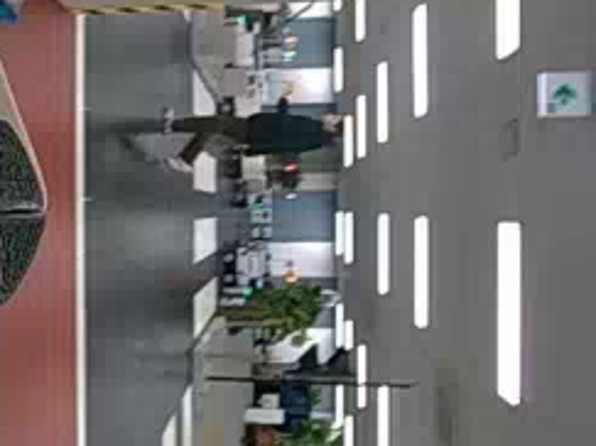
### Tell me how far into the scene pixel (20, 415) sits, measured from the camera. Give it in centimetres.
244.8 centimetres

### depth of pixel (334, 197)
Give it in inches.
465.1 inches

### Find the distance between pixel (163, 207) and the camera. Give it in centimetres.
548.3 centimetres

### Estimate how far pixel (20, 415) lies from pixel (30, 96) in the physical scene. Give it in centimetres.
157.5 centimetres

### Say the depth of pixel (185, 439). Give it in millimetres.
6422 millimetres

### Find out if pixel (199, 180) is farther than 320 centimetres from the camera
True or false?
True

